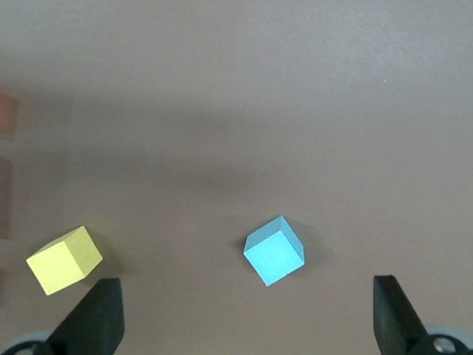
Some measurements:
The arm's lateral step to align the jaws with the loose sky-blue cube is one centimetre to the right.
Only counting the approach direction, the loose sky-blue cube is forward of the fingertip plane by thirty-nine centimetres.
